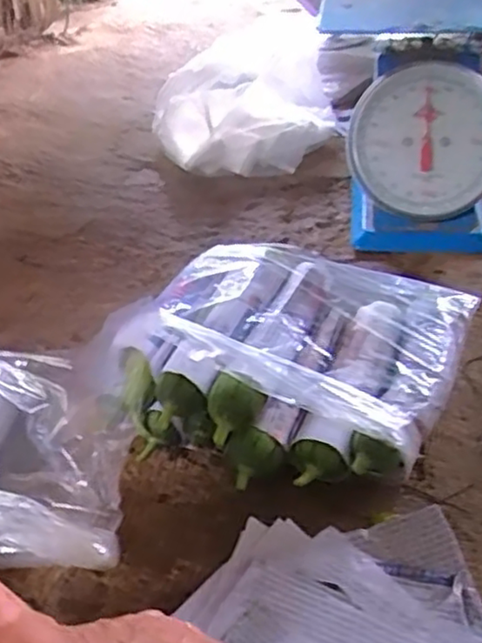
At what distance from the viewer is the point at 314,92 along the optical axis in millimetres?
1390

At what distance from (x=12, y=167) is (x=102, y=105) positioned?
0.348 meters

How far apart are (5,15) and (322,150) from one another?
1153 millimetres

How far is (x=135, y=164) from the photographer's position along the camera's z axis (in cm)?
125.0

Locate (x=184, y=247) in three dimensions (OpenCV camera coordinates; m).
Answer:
(-0.082, -0.107, 1.003)

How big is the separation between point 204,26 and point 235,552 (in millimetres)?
1727

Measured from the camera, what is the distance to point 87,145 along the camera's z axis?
52.96 inches

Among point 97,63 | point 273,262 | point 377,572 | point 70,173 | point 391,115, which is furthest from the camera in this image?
point 97,63

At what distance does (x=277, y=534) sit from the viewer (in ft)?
1.948

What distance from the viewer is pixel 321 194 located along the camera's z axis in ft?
3.527

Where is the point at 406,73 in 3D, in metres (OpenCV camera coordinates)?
(0.220, -0.329, 0.907)

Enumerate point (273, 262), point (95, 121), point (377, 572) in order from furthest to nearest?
point (95, 121)
point (273, 262)
point (377, 572)

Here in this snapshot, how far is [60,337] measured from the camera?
2.890 ft

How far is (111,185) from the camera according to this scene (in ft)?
3.917

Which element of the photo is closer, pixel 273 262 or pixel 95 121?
pixel 273 262

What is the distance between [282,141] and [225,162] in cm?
10.1

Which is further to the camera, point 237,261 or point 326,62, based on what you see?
point 326,62

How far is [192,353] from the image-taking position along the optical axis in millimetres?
648

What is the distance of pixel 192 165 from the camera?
46.21 inches

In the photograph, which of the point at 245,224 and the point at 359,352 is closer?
the point at 359,352

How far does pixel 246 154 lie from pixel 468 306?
52.7cm

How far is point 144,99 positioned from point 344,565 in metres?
1.199

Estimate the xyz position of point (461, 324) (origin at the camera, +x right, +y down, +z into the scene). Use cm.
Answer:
(23.3, 0.3, 73.3)
